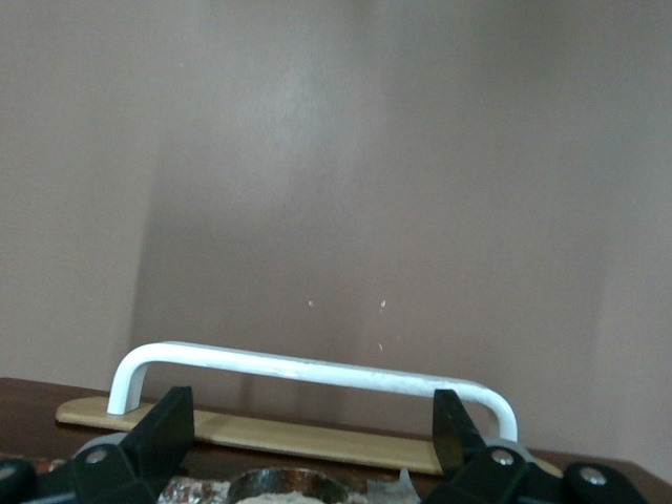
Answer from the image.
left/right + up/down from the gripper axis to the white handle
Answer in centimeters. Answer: 5 to the left, 2 up
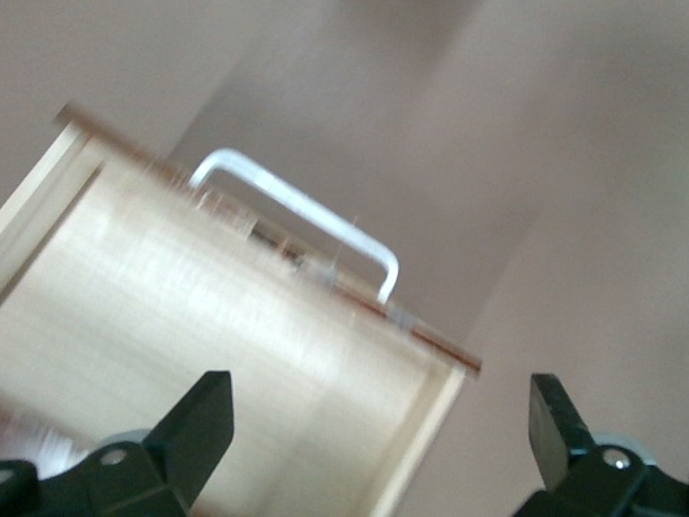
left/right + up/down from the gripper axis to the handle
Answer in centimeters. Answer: 17 to the left, 8 up
